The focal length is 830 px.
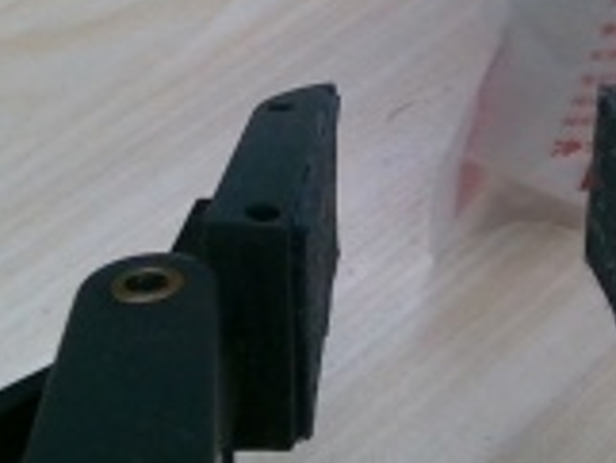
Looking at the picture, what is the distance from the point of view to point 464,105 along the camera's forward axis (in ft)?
0.65

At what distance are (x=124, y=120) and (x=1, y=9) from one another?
0.164ft

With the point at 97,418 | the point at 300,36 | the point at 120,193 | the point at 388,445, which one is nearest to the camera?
the point at 97,418

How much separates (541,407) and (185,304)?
4.11 inches

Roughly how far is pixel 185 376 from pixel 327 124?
45mm

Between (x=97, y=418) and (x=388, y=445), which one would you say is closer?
(x=97, y=418)

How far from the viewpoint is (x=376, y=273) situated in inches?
6.86

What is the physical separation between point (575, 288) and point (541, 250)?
0.01 m

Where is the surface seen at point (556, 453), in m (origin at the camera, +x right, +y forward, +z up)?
(0.047, 0.154, -0.041)

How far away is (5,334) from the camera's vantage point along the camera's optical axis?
169 millimetres

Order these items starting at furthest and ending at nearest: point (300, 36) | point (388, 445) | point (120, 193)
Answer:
1. point (300, 36)
2. point (120, 193)
3. point (388, 445)

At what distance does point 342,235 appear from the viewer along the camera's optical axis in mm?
179

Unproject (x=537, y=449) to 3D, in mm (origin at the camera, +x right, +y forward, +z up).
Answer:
(43, 154, -41)

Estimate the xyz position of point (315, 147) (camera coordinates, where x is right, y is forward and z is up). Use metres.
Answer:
(0.001, 0.094, 0.010)

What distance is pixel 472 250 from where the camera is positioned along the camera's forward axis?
0.18 meters

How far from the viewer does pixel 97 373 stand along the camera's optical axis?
0.07 meters

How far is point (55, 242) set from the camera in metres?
0.18

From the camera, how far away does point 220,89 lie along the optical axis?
0.20 meters

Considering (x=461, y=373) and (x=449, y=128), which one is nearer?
(x=461, y=373)

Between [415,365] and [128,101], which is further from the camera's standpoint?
[128,101]

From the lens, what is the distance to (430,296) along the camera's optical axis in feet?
0.56

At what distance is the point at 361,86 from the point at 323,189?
4.36 inches
